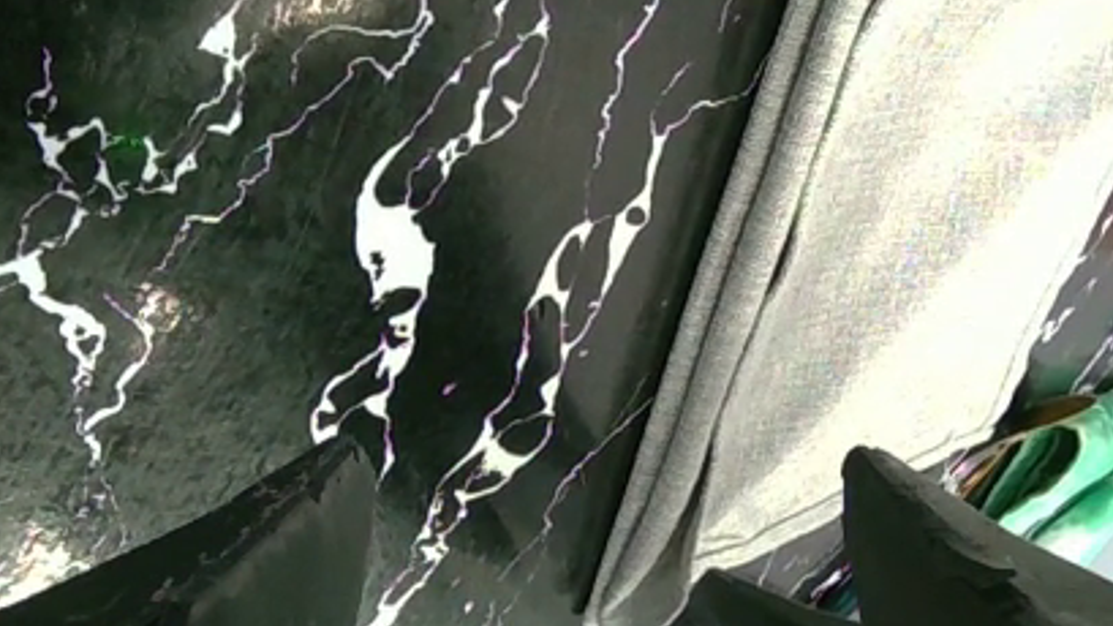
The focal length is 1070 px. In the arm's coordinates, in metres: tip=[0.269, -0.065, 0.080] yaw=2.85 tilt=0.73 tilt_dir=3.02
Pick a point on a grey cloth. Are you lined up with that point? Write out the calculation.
Grey cloth: at (1000, 4)
Going straight down, the gripper lands at: (351, 220)
Error right in the picture ≈ 0.182 m
Error up in the picture ≈ -0.012 m (as if seen from straight overhead; perspective puts the point's pixel above the landing spot)
Picture right, in the arm's axes = (cos(yaw), sin(yaw)) = (cos(2.85), sin(2.85)) = (-0.958, 0.287)
Picture up, in the arm's axes = (-sin(yaw), cos(yaw)) = (-0.287, -0.958)
Move = error right × picture right + error up × picture up = 0.182 × (-0.958, 0.287) + (-0.012) × (-0.287, -0.958) = (-0.171, 0.064) m
Target = tip + move = (0.269, -0.065) + (-0.171, 0.064) = (0.098, -0.001) m
Distance to move = √((-0.171)² + 0.064²) = 0.183 m
Lined up (within 0.02 m)? 0.183 ≥ 0.02, so no
